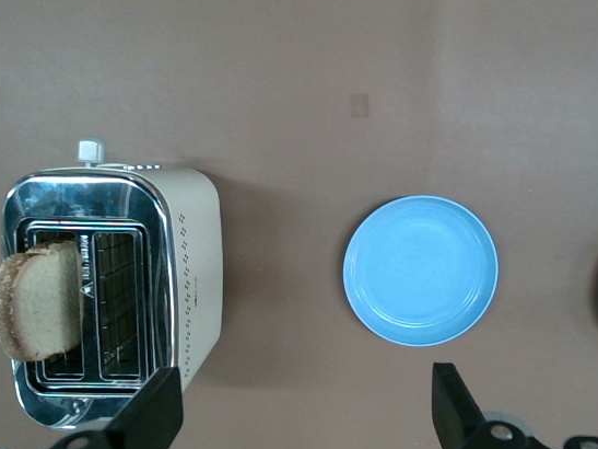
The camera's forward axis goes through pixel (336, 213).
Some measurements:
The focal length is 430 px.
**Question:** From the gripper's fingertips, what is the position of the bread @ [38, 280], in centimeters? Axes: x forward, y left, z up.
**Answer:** (19.3, 24.4, 0.5)

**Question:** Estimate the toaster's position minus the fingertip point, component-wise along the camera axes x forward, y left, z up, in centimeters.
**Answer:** (20.7, 16.1, 5.4)

